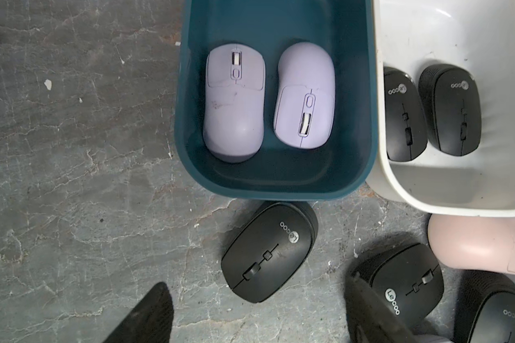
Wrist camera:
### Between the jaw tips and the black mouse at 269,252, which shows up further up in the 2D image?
The black mouse at 269,252.

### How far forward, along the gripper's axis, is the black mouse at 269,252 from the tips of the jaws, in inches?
4.3 inches.

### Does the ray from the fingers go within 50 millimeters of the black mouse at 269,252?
No.

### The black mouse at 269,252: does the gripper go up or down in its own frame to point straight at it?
Down.

